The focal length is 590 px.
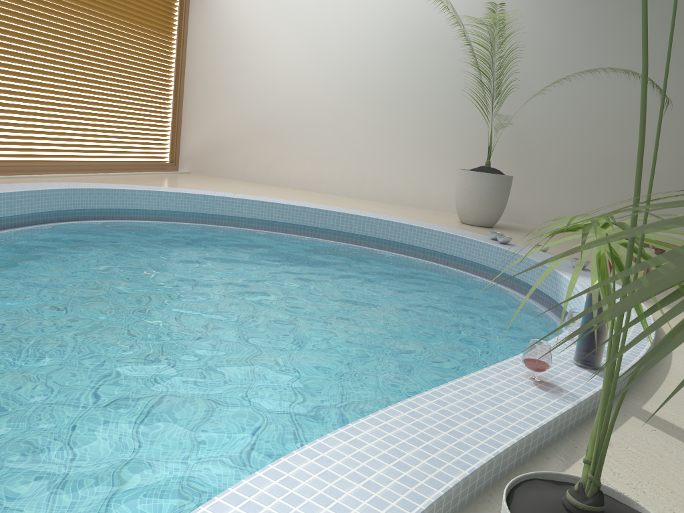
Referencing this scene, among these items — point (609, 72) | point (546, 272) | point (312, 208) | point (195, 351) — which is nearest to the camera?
point (546, 272)

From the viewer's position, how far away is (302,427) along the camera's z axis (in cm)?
226

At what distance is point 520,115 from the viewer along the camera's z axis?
7796mm

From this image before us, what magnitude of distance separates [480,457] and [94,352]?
1911 millimetres

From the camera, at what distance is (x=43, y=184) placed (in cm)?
550

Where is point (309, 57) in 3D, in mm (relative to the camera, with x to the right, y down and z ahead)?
(-468, -2874, 8566)

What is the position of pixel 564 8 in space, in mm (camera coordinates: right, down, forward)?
(2793, -3121, 7450)

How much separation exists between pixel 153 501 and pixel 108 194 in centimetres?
468

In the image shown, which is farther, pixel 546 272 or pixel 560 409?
pixel 560 409

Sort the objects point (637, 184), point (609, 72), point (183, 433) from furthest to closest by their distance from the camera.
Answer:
point (609, 72) → point (183, 433) → point (637, 184)

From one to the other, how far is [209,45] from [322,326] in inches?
271

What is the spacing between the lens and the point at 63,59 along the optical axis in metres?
7.25

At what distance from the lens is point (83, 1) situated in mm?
7317

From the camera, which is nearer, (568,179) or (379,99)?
(568,179)

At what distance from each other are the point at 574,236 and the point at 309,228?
5.43 m

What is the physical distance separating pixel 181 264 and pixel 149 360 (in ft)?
6.35

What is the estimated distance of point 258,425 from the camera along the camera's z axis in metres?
2.24

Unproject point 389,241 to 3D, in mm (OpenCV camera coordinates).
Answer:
(499, -157, 6193)

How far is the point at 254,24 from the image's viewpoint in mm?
8755

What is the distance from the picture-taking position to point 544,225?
7917mm

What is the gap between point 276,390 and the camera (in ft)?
8.37

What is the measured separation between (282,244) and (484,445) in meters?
4.44
